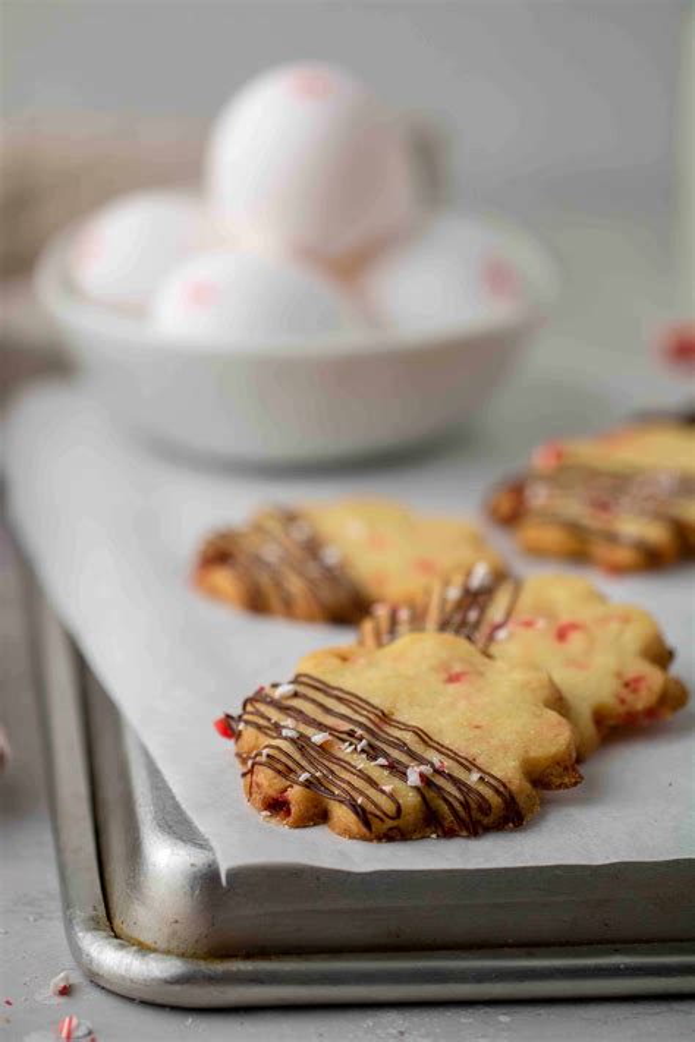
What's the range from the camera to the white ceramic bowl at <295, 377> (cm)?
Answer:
66.9 cm
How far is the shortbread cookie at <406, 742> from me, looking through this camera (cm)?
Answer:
50.6 cm
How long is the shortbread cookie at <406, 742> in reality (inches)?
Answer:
2.7 in
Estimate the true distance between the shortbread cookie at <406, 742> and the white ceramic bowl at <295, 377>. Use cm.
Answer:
18.5 cm
